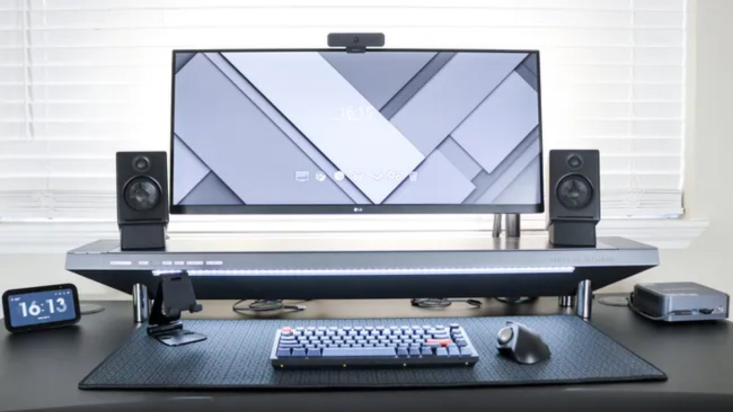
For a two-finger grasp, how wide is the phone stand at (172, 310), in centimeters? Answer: 8.9cm.
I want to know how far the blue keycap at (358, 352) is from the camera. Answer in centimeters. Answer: 177.1cm.
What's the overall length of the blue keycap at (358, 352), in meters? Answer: 0.116m.
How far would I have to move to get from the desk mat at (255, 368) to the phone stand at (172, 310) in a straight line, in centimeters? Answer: 25.9cm.
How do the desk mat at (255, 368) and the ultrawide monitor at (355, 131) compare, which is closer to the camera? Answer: The desk mat.
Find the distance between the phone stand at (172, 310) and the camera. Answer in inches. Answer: 76.4in.
